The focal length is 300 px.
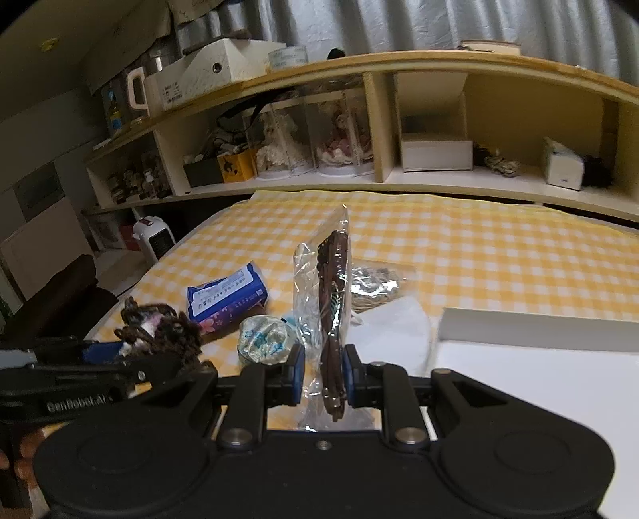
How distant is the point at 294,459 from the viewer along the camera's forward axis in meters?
0.05

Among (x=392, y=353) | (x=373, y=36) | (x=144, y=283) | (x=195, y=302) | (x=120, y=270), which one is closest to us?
(x=392, y=353)

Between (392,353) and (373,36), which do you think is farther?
(373,36)

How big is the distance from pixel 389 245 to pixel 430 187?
0.21m

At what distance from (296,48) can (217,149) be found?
0.44 metres

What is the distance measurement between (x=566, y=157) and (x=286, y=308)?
66.9 cm

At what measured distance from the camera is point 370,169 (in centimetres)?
68.0

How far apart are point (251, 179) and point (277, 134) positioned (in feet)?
0.55

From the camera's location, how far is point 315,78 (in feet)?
1.70

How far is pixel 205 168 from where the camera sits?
2.815 ft

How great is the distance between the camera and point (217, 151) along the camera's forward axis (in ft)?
2.71

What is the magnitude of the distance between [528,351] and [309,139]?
728 millimetres

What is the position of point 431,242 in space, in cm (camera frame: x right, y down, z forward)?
(17.2, -5.7, 46.6)

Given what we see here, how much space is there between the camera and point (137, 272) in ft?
3.50

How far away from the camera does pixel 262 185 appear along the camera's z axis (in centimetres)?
75.8

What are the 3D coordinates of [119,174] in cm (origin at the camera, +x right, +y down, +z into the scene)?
(-102.6, -50.8, 114.6)

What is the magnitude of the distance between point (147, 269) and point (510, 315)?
122.1cm

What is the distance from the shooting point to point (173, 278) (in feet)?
1.64

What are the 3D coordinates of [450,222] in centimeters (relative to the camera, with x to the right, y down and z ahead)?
(22.3, -9.9, 49.6)

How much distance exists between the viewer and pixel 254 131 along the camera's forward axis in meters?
0.75

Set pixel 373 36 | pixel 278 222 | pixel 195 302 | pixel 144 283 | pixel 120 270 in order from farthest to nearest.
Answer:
1. pixel 120 270
2. pixel 373 36
3. pixel 278 222
4. pixel 144 283
5. pixel 195 302

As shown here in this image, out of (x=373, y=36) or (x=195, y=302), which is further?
(x=373, y=36)

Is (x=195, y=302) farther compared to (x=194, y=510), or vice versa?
(x=195, y=302)
